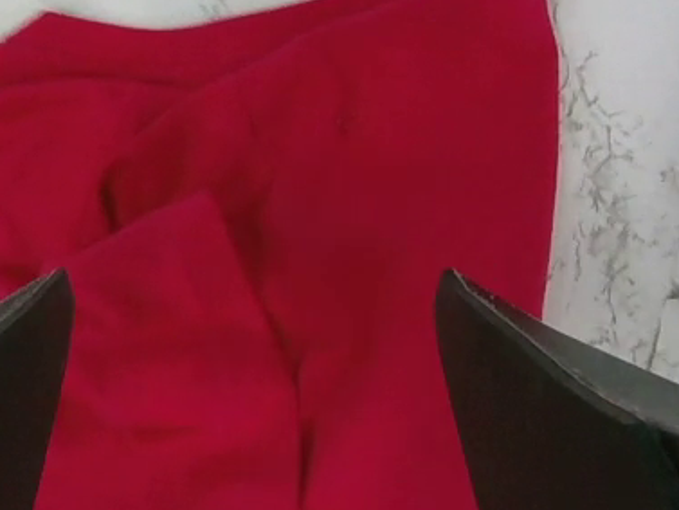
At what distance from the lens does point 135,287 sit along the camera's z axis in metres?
0.214

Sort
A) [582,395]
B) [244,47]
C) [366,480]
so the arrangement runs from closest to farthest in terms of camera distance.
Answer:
[582,395]
[366,480]
[244,47]

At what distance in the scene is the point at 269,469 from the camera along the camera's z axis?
0.221 metres

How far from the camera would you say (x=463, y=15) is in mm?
220

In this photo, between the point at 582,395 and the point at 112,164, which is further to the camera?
the point at 112,164

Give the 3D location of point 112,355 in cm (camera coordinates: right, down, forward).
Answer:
(-7.1, 3.2, 21.7)

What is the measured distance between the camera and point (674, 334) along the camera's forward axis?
0.225 metres

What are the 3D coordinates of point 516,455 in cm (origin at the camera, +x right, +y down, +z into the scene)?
(2.6, 3.0, 11.1)

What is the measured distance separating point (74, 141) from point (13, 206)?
0.035 meters

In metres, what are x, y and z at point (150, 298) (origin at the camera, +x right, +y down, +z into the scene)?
(-0.059, 0.013, 0.215)

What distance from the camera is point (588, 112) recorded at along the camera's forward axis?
0.752ft

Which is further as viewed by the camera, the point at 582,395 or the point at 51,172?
the point at 51,172

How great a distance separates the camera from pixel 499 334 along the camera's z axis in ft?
0.381

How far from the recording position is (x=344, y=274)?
0.222 m

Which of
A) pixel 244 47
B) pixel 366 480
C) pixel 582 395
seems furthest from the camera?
pixel 244 47

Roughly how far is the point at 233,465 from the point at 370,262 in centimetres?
7.6

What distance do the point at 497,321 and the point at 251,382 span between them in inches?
4.72

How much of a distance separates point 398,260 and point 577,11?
10.0cm

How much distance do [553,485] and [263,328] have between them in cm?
13.6

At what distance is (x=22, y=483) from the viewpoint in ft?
0.384

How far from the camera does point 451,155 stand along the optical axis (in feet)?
0.711
